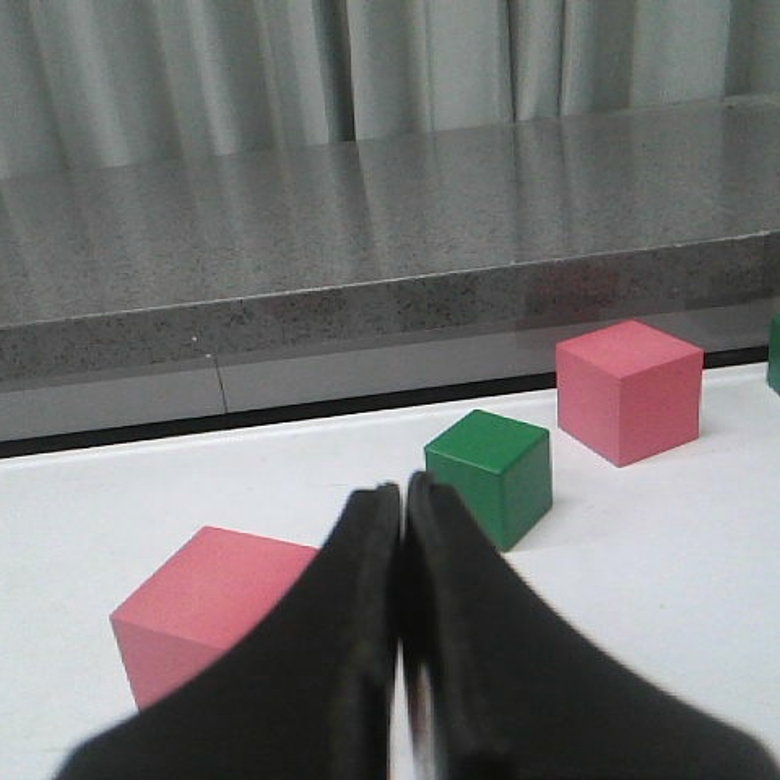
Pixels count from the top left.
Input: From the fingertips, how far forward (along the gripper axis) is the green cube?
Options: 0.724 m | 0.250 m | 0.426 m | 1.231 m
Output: 0.250 m
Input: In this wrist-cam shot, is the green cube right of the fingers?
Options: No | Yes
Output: Yes
